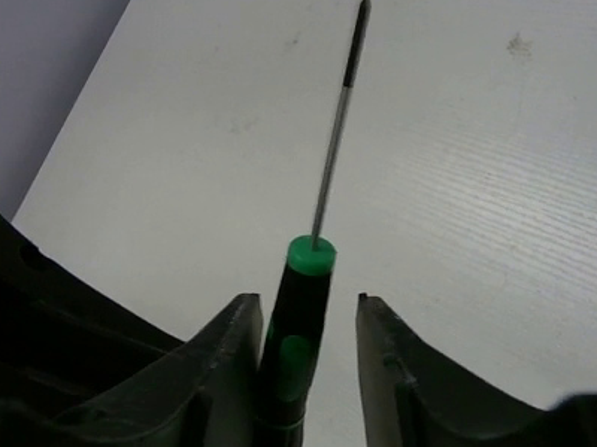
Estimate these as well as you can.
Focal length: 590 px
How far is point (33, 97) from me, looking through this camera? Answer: 0.673m.
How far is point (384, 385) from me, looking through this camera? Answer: 0.088m.
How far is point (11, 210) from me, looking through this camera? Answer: 0.695m.
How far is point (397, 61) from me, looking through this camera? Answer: 0.423m.
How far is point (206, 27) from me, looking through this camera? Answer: 0.572m.
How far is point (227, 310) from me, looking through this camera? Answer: 0.131m.
